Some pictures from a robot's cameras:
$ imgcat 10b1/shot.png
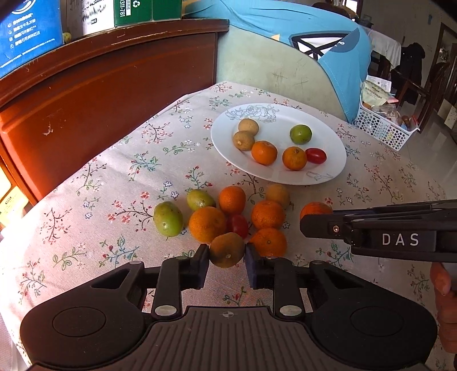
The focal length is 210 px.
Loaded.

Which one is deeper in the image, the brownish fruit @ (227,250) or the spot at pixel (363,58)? The spot at pixel (363,58) is further.
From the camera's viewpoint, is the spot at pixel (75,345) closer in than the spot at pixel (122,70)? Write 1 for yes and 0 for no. 1
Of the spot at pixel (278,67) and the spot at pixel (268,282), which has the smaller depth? The spot at pixel (268,282) sits closer.
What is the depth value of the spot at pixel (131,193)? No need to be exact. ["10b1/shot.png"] About 23 cm.
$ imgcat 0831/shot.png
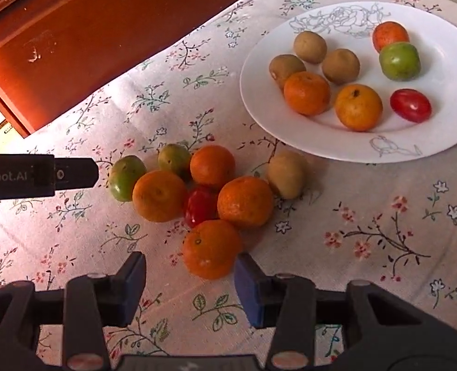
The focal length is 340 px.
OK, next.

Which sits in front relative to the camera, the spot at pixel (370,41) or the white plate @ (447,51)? The white plate @ (447,51) is closer.
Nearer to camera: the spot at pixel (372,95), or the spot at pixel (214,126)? The nearer one is the spot at pixel (372,95).
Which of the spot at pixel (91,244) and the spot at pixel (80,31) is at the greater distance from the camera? The spot at pixel (80,31), it's more distant.
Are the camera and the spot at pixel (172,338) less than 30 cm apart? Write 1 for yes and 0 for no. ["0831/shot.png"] 1
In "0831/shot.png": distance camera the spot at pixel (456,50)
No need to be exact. 22 cm.
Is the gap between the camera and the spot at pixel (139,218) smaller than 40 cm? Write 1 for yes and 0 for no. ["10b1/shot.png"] 1
